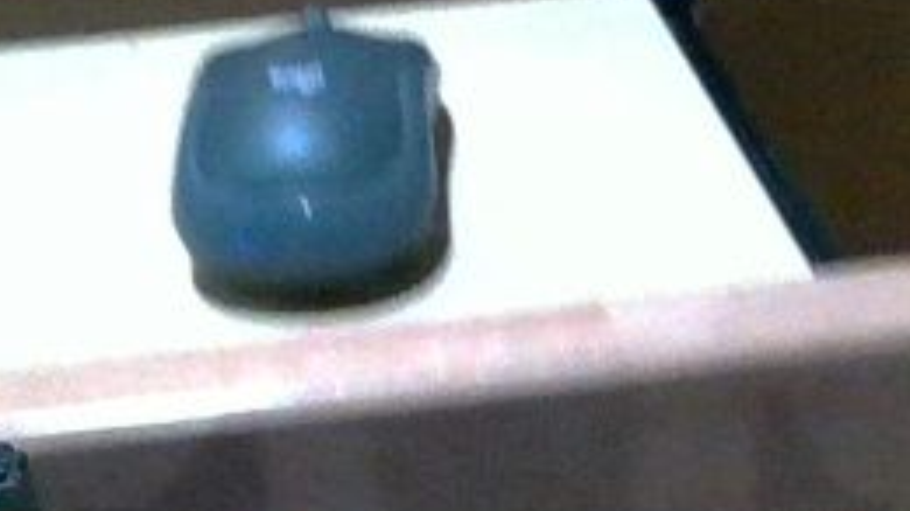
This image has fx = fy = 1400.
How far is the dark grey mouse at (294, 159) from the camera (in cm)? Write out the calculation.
Real span ≈ 5.7 cm
Edge pixels: (176, 159), (449, 159)
Apparent span = 449 − 176 = 273 px
Depth = focal length × real span ÷ apparent span = 1400 × 5.7 ÷ 273 = 29.2 cm
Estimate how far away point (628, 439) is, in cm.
25.1
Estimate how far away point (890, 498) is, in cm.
26.8
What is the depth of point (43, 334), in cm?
27.8
